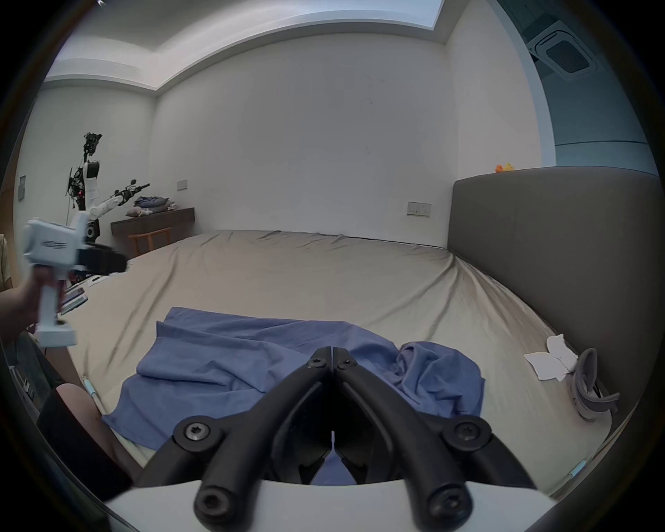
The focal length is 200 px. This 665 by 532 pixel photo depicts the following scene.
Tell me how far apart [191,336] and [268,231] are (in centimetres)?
128.5

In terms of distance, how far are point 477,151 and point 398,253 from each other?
844 millimetres

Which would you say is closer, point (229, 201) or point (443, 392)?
point (443, 392)

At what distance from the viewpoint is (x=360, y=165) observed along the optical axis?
1268 mm

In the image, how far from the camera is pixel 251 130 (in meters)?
1.272

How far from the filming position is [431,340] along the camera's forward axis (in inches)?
14.93

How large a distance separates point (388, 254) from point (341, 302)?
0.599m

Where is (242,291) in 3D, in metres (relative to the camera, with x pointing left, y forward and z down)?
(0.281, 0.573, 0.078)

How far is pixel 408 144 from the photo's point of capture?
1.156m

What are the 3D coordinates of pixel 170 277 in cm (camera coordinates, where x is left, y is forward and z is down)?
(65.4, 61.8, 4.5)

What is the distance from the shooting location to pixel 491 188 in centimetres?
69.8

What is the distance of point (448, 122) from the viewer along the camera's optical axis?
1.031m

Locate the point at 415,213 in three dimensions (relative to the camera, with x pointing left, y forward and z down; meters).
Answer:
(-0.600, 1.311, -0.386)

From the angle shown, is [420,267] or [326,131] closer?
[420,267]

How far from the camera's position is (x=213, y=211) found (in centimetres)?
156.6

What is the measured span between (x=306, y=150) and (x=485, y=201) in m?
1.218

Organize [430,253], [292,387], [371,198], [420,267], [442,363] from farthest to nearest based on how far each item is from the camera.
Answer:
1. [371,198]
2. [430,253]
3. [420,267]
4. [442,363]
5. [292,387]

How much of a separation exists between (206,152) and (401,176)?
1.712 metres

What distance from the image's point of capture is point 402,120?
1102 millimetres

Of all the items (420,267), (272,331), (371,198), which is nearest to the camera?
(272,331)

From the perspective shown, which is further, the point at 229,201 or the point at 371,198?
the point at 229,201

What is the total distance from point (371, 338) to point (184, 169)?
2236 mm

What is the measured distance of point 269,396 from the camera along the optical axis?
6.2cm
